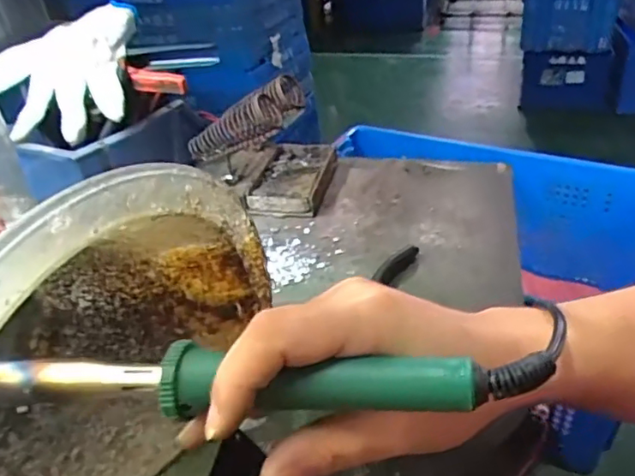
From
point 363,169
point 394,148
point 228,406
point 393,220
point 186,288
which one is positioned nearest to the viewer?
point 228,406

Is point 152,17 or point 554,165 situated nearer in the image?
point 554,165

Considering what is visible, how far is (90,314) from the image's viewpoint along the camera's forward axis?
327mm

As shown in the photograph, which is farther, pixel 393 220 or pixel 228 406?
pixel 393 220

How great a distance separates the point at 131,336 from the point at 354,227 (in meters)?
0.24

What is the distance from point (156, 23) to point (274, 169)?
1.06 meters

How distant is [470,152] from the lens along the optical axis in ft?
3.53

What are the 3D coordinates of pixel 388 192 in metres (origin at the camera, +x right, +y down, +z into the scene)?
(0.069, -0.044, 0.550)

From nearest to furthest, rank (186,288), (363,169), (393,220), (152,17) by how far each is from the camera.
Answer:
(186,288), (393,220), (363,169), (152,17)

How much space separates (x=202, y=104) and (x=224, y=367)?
1394 millimetres

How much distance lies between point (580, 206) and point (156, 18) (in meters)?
1.09

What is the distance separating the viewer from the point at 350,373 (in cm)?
22.9

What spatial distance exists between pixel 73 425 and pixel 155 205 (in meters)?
0.17

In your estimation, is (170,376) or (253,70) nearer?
(170,376)

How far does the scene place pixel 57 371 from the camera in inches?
10.32

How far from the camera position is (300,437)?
235mm

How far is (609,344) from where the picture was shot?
0.29 meters

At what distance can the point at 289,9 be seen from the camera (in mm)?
1744

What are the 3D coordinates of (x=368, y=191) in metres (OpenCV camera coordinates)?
(0.050, -0.046, 0.559)

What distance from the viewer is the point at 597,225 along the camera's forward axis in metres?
1.00

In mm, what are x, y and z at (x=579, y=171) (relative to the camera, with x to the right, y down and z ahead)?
(451, -114, 970)

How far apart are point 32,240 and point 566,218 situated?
0.99 meters

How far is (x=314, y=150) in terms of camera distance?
61.5 cm
